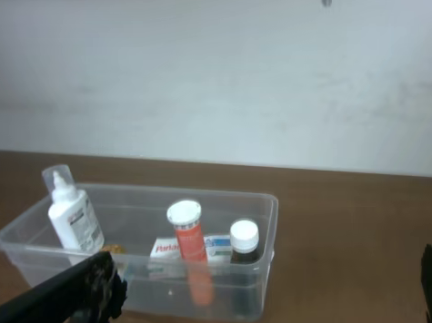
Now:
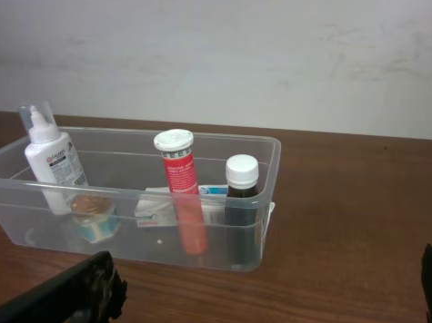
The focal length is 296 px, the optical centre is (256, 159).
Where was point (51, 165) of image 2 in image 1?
[71, 223]
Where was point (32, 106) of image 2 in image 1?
[54, 170]
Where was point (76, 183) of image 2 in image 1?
[93, 237]
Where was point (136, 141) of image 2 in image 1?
[146, 196]
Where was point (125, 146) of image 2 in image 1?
[136, 201]
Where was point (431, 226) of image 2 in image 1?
[417, 271]
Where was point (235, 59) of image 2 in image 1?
[235, 104]
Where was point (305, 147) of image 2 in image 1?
[301, 187]
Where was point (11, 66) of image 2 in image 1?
[25, 110]
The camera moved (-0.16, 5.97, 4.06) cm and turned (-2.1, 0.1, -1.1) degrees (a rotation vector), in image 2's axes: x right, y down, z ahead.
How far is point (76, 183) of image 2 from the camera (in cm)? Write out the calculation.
In image 1: (93, 237)
Lens distortion: small
Corrected for the turn = (93, 237) rotated by (2.1, -0.1, 1.1) degrees = (92, 222)
Parallax in y = 222 - 183 = 39 px
Pixels from centre = 222 - 159 = 63 px
Depth = (focal length * move down - pixels from centre * move ahead) / parallax = (296 * 5.97 - 63 * 4.06) / 39 = (1767.12 - 255.78) / 39 = 1511.34 / 39 = 38.8 cm
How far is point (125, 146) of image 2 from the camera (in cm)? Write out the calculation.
In image 1: (136, 201)
Lens distortion: small
Corrected for the turn = (136, 201) rotated by (2.1, -0.1, 1.1) degrees = (135, 188)
Parallax in y = 188 - 146 = 42 px
Pixels from centre = 188 - 159 = 29 px
Depth = (focal length * move down - pixels from centre * move ahead) / parallax = (296 * 5.97 - 29 * 4.06) / 42 = (1767.12 - 117.74) / 42 = 1649.38 / 42 = 39.3 cm
